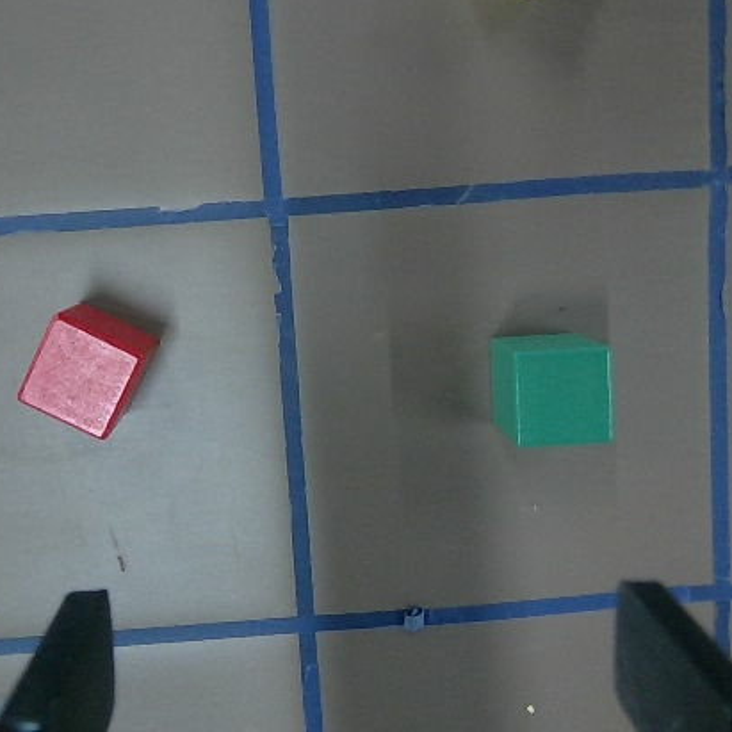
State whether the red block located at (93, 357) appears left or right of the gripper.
Going by the photo, left.

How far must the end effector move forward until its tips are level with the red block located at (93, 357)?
Around 0.247 metres to go.

